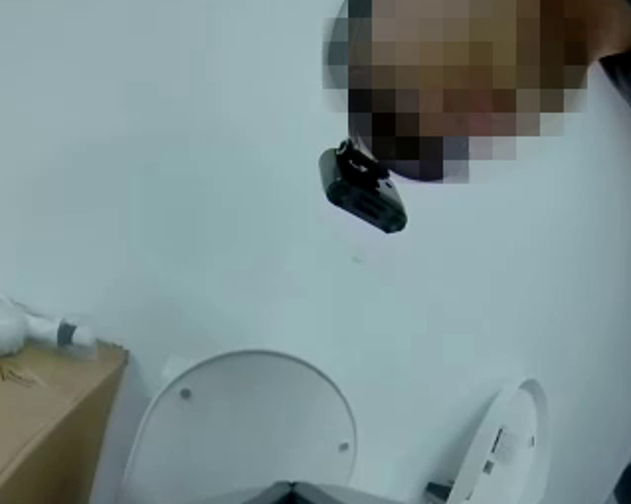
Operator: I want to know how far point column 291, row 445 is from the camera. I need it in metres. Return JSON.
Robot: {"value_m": 0.384}
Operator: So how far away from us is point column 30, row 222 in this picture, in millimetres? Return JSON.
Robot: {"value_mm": 484}
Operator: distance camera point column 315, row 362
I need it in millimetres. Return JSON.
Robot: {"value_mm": 635}
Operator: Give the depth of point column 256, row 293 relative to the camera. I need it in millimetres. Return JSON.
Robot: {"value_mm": 612}
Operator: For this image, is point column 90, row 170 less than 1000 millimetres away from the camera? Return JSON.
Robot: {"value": true}
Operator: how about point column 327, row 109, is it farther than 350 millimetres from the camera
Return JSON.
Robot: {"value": true}
